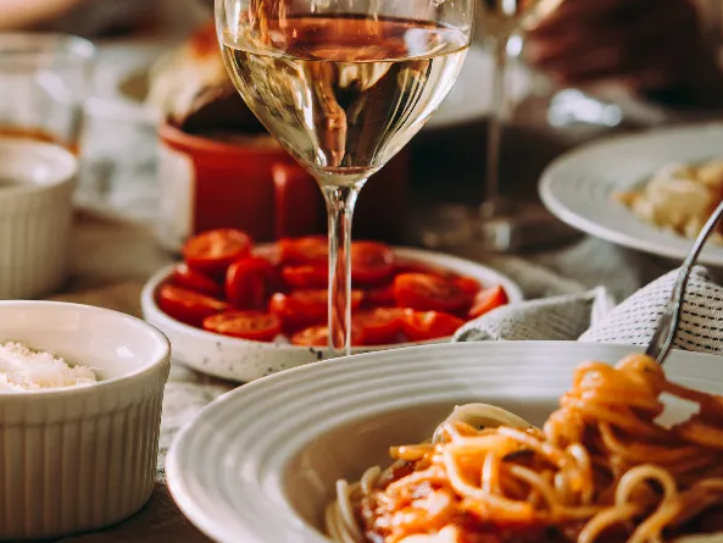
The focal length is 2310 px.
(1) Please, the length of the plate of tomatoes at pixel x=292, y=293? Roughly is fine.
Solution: 141 mm
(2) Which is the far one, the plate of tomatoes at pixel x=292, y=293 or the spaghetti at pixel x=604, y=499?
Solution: the plate of tomatoes
